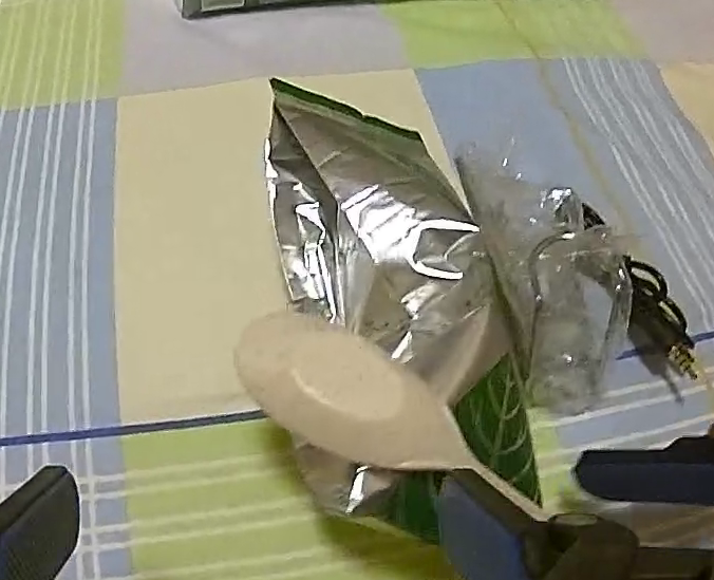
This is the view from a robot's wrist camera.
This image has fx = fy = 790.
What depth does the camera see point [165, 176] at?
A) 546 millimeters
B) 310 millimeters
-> B) 310 millimeters
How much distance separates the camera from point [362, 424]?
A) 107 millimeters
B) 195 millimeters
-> B) 195 millimeters
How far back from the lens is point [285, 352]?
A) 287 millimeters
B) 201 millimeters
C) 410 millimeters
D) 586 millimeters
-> B) 201 millimeters
